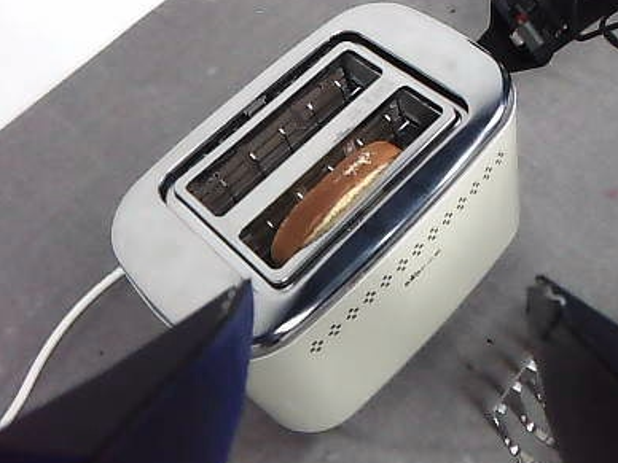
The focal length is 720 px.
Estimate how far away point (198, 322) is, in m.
0.110
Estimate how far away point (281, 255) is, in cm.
40.1
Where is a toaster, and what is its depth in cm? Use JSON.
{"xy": [357, 299], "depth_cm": 40.5}
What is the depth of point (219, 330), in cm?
10.8
